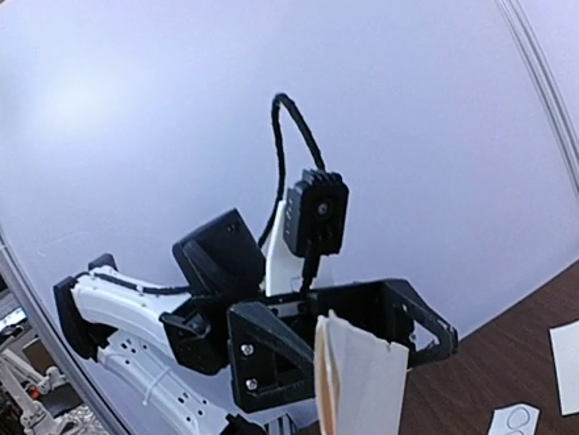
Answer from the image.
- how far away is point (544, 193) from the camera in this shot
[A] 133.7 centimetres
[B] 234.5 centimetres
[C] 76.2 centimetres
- [C] 76.2 centimetres
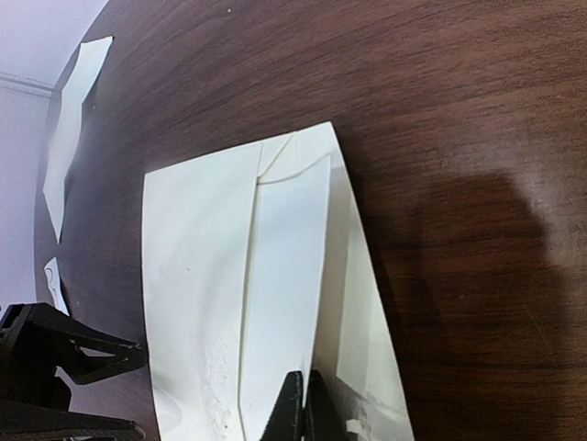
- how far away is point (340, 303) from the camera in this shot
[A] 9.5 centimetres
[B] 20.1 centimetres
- [A] 9.5 centimetres
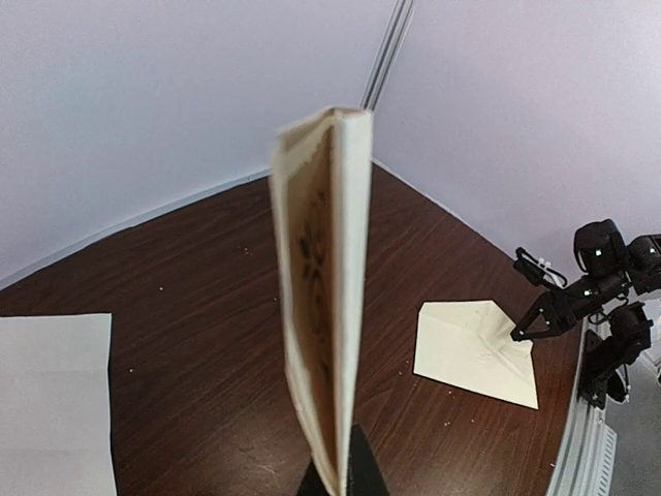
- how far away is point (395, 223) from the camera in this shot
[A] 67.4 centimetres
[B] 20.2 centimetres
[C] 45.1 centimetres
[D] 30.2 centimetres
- [A] 67.4 centimetres
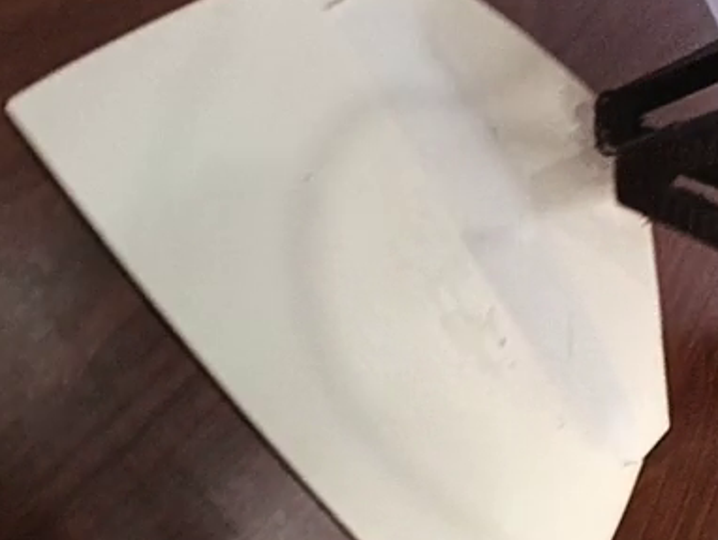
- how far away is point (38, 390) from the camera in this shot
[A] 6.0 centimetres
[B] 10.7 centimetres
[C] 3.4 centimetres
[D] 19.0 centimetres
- [B] 10.7 centimetres
